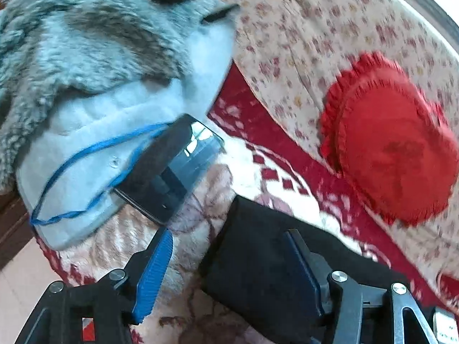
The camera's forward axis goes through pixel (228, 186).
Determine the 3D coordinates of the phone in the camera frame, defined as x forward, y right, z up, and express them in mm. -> (251, -70, 11)
